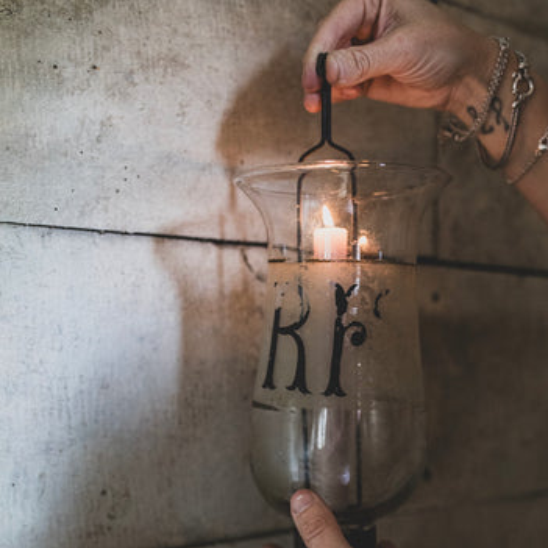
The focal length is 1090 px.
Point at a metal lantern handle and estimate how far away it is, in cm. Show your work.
Pixel: (325, 113)
Edges: (322, 53), (327, 144)
Apparent span = √((327 − 322)² + (144 − 53)²) = 91 px
Real span ≈ 5.7 cm
Distance = focal length × real span ÷ apparent span = 1090 × 5.7 ÷ 91 = 68.3 cm
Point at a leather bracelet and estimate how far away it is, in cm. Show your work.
Pixel: (517, 108)
Edges: (494, 170), (528, 61)
Apparent span = √((528 − 494)² + (170 − 61)²) = 114 px
Real span ≈ 7.9 cm
Distance = focal length × real span ÷ apparent span = 1090 × 7.9 ÷ 114 = 75.5 cm
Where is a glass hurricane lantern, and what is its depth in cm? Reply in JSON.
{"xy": [341, 339], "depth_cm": 63.6}
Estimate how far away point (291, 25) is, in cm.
77.5
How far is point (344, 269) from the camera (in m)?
0.636
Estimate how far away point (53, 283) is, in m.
0.694
